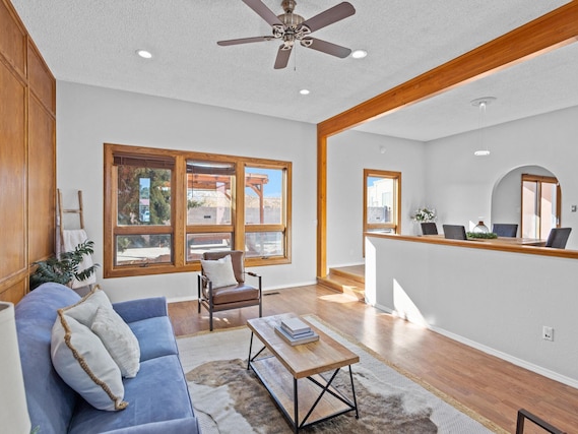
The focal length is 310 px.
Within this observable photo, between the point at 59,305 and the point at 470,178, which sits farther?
the point at 470,178

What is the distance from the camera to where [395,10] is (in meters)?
2.59

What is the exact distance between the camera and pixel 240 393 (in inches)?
93.7

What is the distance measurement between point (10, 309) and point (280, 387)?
2.03 meters

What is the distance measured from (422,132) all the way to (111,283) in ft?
21.2

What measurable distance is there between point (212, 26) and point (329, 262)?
4722 millimetres

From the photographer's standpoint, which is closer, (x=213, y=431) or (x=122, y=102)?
(x=213, y=431)

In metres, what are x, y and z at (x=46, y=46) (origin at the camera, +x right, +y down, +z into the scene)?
(-2.49, -1.75, 3.22)

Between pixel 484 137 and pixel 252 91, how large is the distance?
4.88 meters

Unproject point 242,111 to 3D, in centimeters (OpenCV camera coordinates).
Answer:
(-78, -177, 522)

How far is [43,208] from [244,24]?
300 centimetres

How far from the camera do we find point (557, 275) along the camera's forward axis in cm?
263

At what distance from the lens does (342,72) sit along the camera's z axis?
374 cm

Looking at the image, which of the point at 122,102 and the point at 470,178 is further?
the point at 470,178

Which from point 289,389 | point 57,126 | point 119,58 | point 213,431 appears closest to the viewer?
point 213,431

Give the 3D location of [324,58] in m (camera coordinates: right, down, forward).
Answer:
(0.39, -1.73, 3.40)

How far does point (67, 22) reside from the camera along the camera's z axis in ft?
9.27

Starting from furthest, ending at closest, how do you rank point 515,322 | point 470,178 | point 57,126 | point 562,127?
point 470,178 > point 562,127 > point 57,126 > point 515,322

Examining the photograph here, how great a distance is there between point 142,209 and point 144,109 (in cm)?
146

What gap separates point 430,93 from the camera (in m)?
3.68

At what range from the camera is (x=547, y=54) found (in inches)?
129

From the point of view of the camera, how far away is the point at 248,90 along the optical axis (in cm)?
433

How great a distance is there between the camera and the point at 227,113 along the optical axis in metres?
5.11
